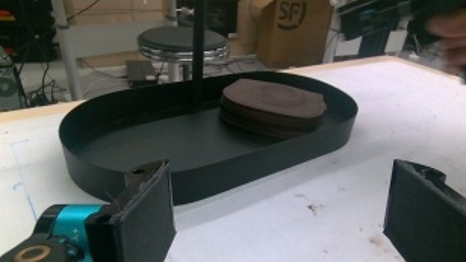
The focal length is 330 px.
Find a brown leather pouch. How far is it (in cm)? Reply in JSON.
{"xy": [274, 109], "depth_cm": 32.4}
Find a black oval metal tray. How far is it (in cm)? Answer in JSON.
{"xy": [138, 126], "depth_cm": 32.8}
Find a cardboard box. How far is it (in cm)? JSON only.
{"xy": [294, 17], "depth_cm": 249.0}
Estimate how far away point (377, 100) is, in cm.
46.1
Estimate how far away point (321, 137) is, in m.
0.301
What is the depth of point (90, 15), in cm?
161.2
